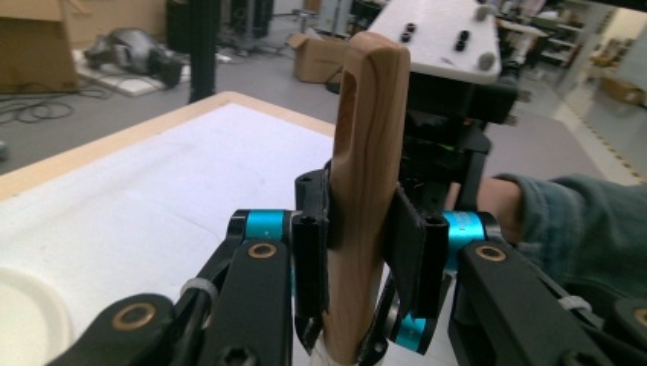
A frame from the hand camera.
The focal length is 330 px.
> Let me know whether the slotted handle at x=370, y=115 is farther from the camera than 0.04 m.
Yes
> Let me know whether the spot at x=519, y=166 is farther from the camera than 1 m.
Yes
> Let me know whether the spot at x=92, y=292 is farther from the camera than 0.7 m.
No
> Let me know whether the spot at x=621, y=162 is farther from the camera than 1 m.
Yes
